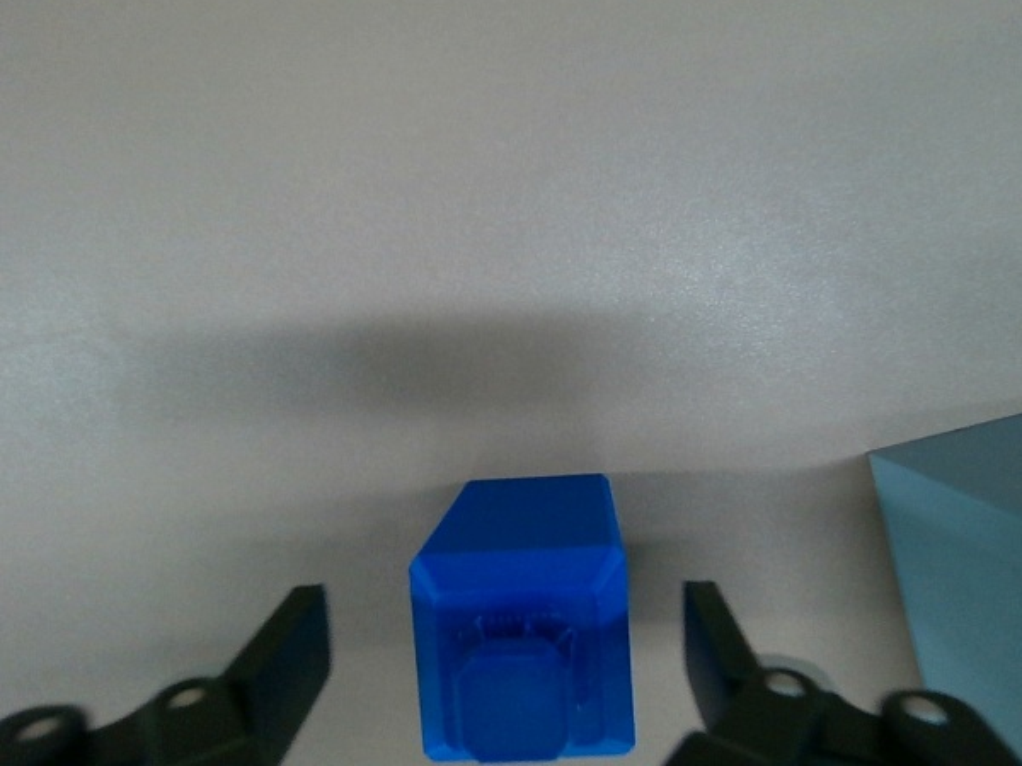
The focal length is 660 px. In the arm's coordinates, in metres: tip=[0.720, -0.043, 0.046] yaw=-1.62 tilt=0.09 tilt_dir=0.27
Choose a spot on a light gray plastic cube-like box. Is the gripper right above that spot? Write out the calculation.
Light gray plastic cube-like box: at (985, 503)
Spot straight below the gripper: (511, 583)
Gap right in the picture: about 0.107 m
Gap up in the picture: about 0.018 m
Picture right, in the arm's axes = (cos(yaw), sin(yaw)) = (cos(-1.62), sin(-1.62)) = (-0.049, -0.999)
Picture up, in the arm's axes = (-sin(yaw), cos(yaw)) = (0.999, -0.049)
Move = gap right * picture right + gap up * picture up = 0.107 * (-0.049, -0.999) + 0.018 * (0.999, -0.049) = (0.013, -0.108) m
Target = tip + move = (0.720, -0.043) + (0.013, -0.108) = (0.733, -0.151) m
Length of the move = sqrt(0.013^2 + (-0.108)^2) = 0.109 m
Lined up (within 0.02 m)? 0.109 >= 0.02, so no
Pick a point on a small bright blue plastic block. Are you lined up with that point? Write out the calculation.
Small bright blue plastic block: at (520, 577)
Spot straight below the gripper: (511, 583)
Gap right in the picture: about 0.004 m
Gap up in the picture: about 0.008 m
Picture right, in the arm's axes = (cos(yaw), sin(yaw)) = (cos(-1.62), sin(-1.62)) = (-0.049, -0.999)
Picture up, in the arm's axes = (-sin(yaw), cos(yaw)) = (0.999, -0.049)
Move = gap right * picture right + gap up * picture up = 0.004 * (-0.049, -0.999) + 0.008 * (0.999, -0.049) = (0.008, -0.004) m
Target = tip + move = (0.720, -0.043) + (0.008, -0.004) = (0.728, -0.047) m
Length of the move = sqrt(0.008^2 + (-0.004)^2) = 0.009 m
Lined up (within 0.02 m)? 0.009 < 0.02, so yes
